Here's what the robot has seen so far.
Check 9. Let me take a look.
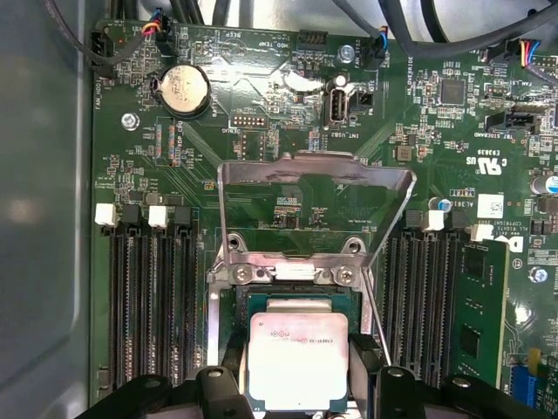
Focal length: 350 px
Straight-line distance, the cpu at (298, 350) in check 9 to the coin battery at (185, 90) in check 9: 123 millimeters.
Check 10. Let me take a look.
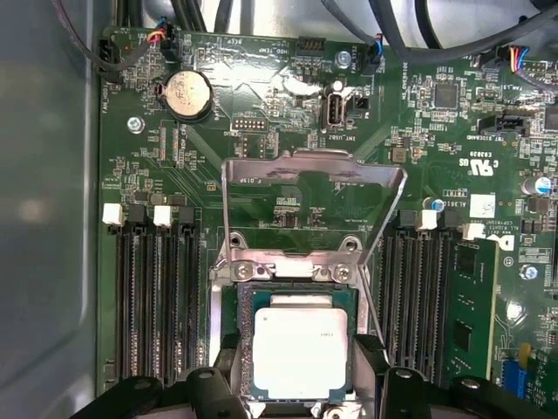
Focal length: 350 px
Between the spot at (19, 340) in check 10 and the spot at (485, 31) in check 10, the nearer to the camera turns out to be the spot at (19, 340) in check 10.
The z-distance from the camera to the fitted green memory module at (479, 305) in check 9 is 147 millimeters.
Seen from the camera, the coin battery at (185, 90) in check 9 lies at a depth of 149 millimeters.
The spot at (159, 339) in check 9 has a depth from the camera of 157 millimeters.
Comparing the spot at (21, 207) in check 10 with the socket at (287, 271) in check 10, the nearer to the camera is the spot at (21, 207) in check 10.
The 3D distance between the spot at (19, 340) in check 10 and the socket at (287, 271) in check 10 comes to 104 millimeters.
